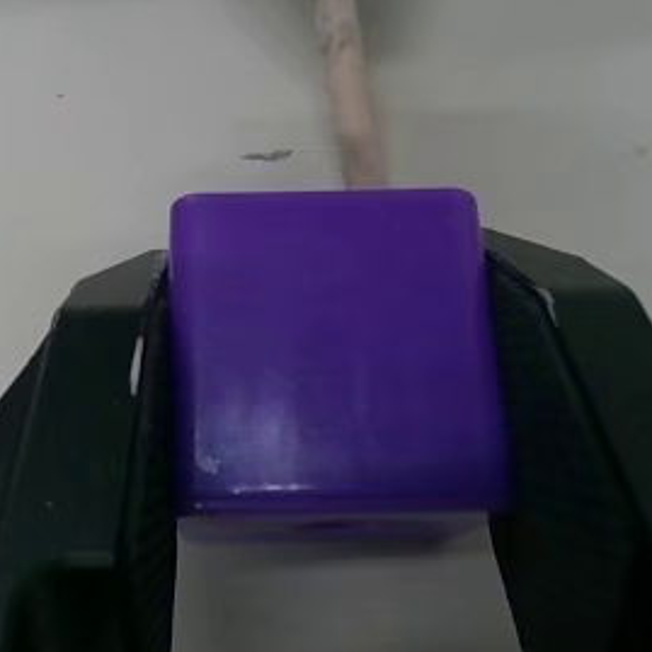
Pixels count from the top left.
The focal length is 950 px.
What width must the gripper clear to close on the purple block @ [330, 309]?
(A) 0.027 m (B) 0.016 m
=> A
